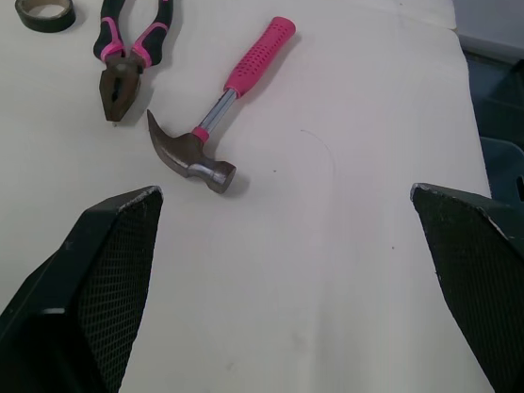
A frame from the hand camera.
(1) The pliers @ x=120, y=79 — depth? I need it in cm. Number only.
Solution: 25.8
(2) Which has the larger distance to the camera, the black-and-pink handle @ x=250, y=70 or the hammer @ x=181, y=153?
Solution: black-and-pink handle
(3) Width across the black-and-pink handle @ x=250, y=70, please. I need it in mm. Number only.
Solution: 19
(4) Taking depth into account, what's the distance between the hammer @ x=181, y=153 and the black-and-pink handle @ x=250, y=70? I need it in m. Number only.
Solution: 0.090
